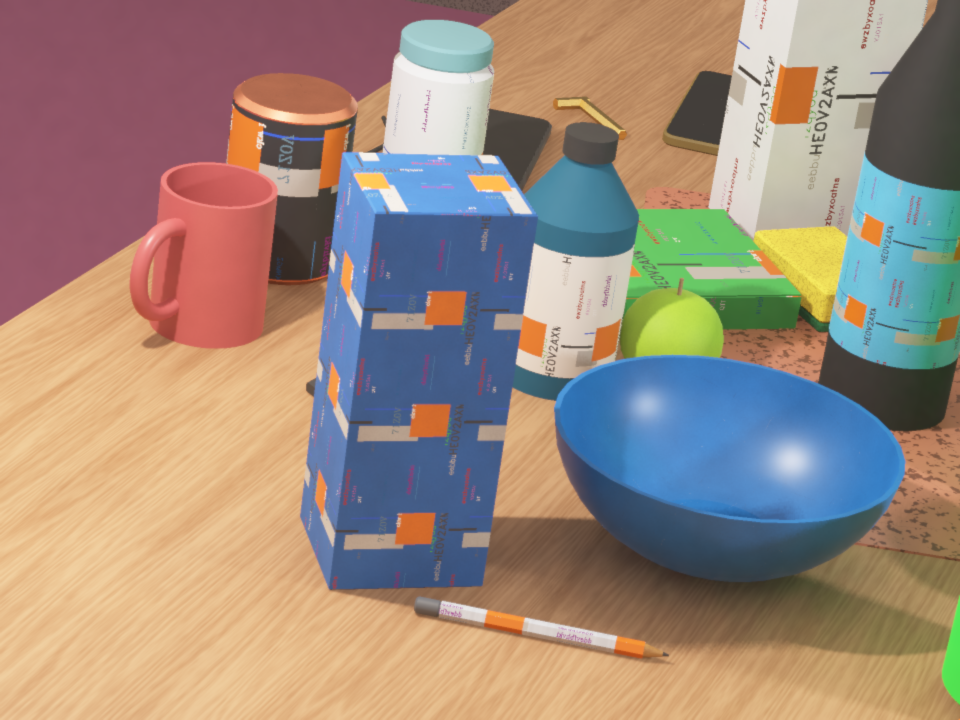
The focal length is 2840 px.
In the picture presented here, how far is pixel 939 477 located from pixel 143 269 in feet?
1.50

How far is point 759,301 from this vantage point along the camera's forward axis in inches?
67.62

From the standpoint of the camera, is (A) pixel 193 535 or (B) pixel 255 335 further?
(B) pixel 255 335

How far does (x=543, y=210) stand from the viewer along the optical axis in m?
1.57

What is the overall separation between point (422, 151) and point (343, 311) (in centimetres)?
42.6

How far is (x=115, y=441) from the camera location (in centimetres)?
149.4

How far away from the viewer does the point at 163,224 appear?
1.57m

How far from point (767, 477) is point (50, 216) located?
1.91 metres

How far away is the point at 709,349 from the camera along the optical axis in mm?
1612

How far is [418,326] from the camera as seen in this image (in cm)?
133.1

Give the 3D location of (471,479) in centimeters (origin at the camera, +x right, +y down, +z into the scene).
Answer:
(-0.4, 5.8, 137.7)

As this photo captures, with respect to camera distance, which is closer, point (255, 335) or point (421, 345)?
point (421, 345)

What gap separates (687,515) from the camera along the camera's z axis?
54.08 inches

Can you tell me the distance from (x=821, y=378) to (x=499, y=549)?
29.1 centimetres

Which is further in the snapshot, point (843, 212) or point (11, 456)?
point (843, 212)

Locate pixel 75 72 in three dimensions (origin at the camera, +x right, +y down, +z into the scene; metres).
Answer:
(-0.531, -0.377, 3.722)

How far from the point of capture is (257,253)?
1596 millimetres
